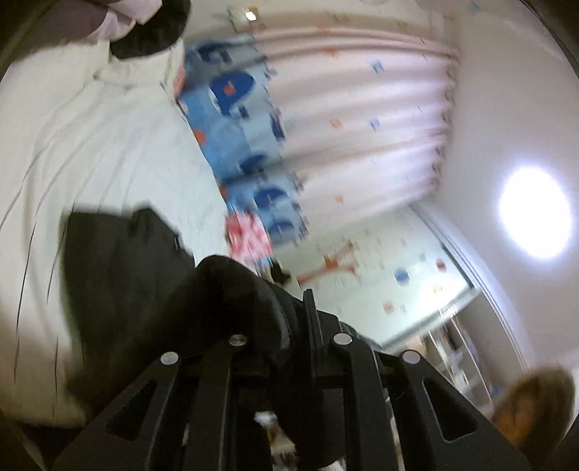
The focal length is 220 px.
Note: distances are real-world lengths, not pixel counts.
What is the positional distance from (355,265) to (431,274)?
2.549 ft

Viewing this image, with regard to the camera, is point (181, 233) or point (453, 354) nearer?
point (181, 233)

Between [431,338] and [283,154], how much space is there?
6.878 feet

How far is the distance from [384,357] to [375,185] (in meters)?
1.97

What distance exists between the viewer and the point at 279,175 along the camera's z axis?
132.8 cm

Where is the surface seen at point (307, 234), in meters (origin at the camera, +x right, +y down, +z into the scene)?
(0.150, -0.077, 2.006)

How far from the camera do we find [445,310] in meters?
1.63

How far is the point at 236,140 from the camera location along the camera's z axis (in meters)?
1.12

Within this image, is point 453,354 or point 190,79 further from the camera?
point 453,354

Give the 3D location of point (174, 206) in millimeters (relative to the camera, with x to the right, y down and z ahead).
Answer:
(-364, -115, 628)

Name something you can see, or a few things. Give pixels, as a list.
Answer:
- dark jacket [119,275]
- white bed sheet [91,152]

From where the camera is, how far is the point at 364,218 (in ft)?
7.10

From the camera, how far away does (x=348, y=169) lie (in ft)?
5.09

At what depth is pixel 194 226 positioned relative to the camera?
0.75 metres

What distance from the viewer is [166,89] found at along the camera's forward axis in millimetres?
647

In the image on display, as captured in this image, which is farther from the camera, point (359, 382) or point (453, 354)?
point (453, 354)

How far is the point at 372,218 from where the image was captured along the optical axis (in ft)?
7.68

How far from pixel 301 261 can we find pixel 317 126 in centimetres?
130.3
